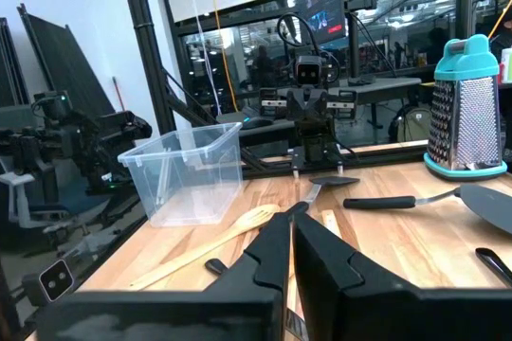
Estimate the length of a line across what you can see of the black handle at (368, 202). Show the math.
Actual size ≈ 11.6 cm
Opposite edges: (343, 204), (414, 201)
Size in the image = √((414 - 343)² + (204 - 201)²) = 71 px
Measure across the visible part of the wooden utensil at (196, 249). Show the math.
Actual size ≈ 28.8 cm
Opposite edges: (129, 286), (278, 206)
Size in the image = √((278 - 129)² + (286 - 206)²) = 169 px
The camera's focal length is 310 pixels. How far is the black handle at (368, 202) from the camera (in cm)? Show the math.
Distance from the camera = focal length × actual size / size in the image = 310 × 11.6 / 71 = 50.6 cm
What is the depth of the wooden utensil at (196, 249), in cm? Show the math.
Distance from the camera = focal length × actual size / size in the image = 310 × 28.8 / 169 = 52.8 cm
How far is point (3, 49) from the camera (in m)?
2.313
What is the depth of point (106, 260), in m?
0.509
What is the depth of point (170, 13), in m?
3.817
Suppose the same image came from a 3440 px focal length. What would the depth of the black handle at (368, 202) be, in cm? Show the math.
Distance from the camera = focal length × actual size / size in the image = 3440 × 11.6 / 71 = 562.0 cm
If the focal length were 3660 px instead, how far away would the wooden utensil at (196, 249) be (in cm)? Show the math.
Distance from the camera = focal length × actual size / size in the image = 3660 × 28.8 / 169 = 623.7 cm
